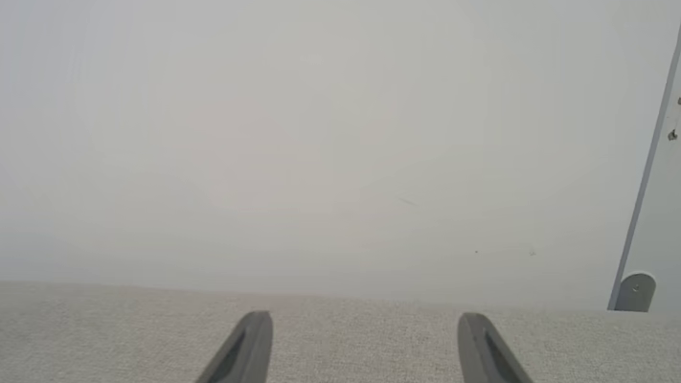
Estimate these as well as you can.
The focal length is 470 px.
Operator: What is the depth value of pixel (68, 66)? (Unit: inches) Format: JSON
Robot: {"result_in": 22.3}
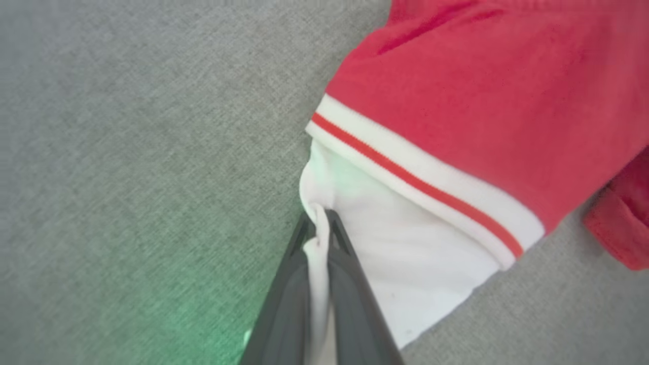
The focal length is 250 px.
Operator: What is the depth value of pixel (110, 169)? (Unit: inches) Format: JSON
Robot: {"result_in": 4.1}
